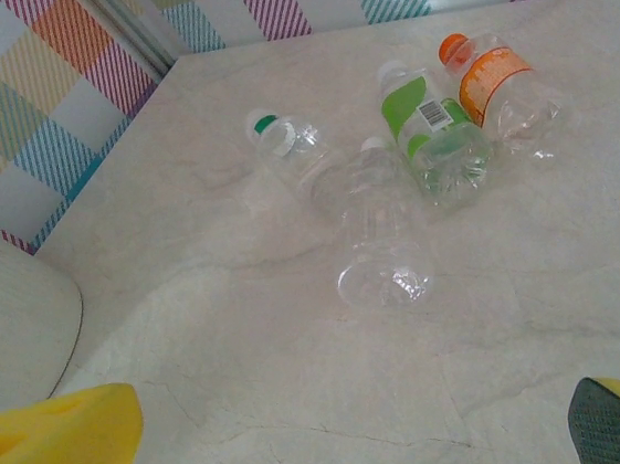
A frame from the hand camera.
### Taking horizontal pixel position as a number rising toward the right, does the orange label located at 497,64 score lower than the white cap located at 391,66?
No

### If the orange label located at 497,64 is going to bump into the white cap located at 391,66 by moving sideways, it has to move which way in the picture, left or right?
Left

